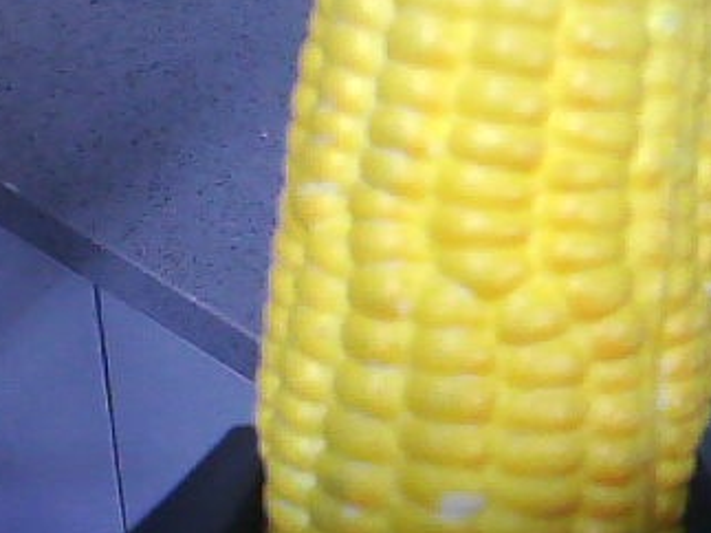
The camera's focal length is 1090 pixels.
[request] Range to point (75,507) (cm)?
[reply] Depth: 99.2 cm.
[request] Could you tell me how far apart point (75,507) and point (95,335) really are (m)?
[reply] That's roughly 0.349 m.
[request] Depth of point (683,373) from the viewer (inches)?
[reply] It's roughly 3.8 in from the lens.
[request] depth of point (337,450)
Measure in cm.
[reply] Close to 9.8 cm.
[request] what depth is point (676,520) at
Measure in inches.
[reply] It's 4.0 in away.
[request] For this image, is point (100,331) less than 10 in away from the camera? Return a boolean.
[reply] False
